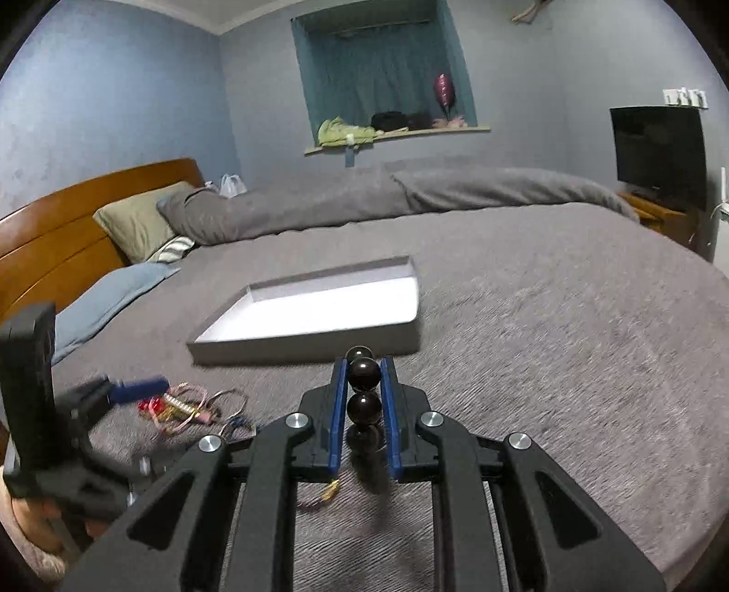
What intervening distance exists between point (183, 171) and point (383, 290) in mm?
1825

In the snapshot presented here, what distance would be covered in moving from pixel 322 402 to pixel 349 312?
11.17 inches

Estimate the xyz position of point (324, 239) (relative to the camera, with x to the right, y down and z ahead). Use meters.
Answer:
(-0.109, -0.154, 0.757)

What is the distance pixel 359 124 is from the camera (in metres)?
2.531

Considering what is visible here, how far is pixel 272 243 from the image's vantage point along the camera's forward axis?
842mm

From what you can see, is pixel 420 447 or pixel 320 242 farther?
pixel 320 242

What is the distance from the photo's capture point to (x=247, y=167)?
7.597 ft

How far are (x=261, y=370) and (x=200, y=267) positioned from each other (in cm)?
69.6

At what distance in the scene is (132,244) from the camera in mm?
936

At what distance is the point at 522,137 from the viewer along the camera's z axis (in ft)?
6.210

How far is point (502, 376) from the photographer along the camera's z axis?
0.664 ft

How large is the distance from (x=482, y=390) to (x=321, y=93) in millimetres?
2819

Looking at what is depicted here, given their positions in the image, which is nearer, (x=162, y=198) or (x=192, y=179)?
(x=162, y=198)

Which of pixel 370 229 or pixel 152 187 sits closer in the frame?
pixel 370 229

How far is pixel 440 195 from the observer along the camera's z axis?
0.790 meters

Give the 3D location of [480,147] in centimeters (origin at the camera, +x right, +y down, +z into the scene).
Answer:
(98.6, -125.8, 202.3)

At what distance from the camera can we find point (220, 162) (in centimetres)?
197.8

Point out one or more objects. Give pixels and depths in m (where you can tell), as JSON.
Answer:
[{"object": "dark beaded bracelet", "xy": [364, 375]}, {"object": "grey bedspread", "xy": [549, 318], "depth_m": 0.253}, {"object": "wooden headboard", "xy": [52, 236]}, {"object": "TV", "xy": [659, 148]}]
